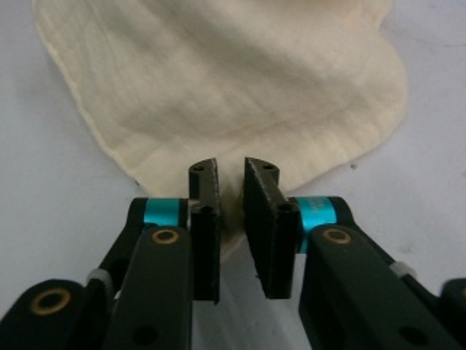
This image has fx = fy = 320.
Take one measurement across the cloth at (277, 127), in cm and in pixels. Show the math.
Physical size ≈ 12.0 cm
Edge pixels: (89, 127), (395, 127)
Size in pixels = 395 − 89 = 306 px
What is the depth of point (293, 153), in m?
0.101
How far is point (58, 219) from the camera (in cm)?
11.7
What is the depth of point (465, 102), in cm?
12.4
